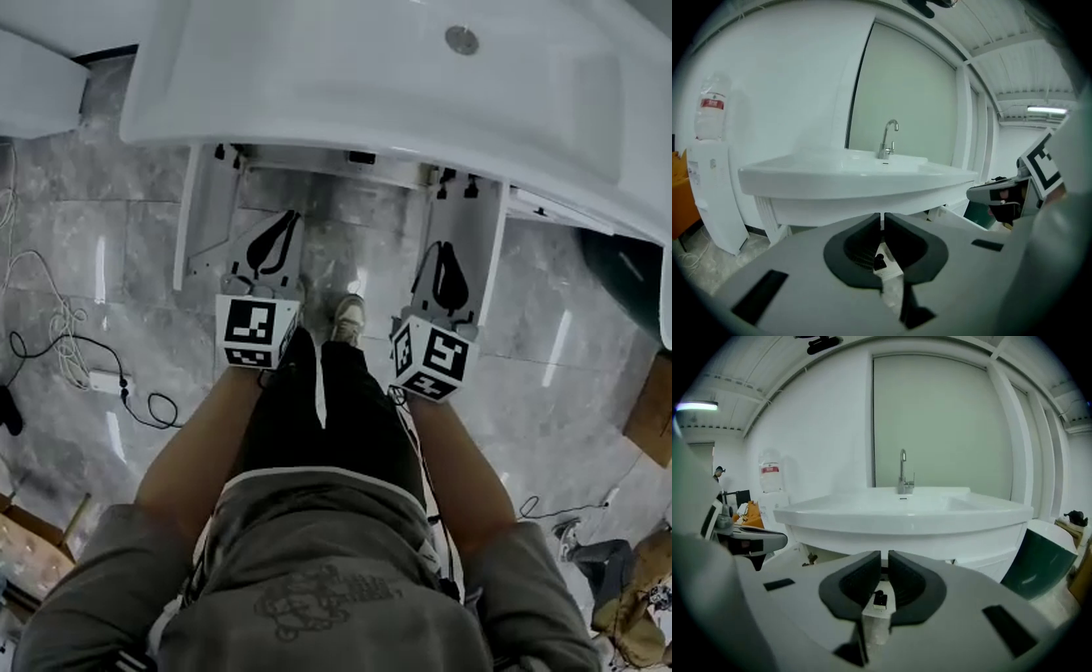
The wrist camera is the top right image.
The spot at pixel (948, 203) and the spot at pixel (957, 132): which one is nearer to the camera? Answer in JSON.
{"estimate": "spot at pixel (948, 203)"}

Determine whether the spot at pixel (834, 196) is positioned at a distance of less than 6.6 cm from the camera. Answer in JSON.
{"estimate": false}

how far away is the spot at pixel (793, 146) from the camera in this shot
Answer in centimeters. Answer in JSON.
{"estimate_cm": 49.5}

Given the spot at pixel (817, 180) and the spot at pixel (867, 97), return the one farther from the camera. Answer in JSON.
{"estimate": "spot at pixel (867, 97)"}

Find the depth of the spot at pixel (790, 171). Answer in centimeters. Answer in JSON.
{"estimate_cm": 12.3}

What's the 3D distance the spot at pixel (790, 171) to the spot at pixel (948, 203), in centimeters? Answer in JSON.
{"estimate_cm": 53.2}

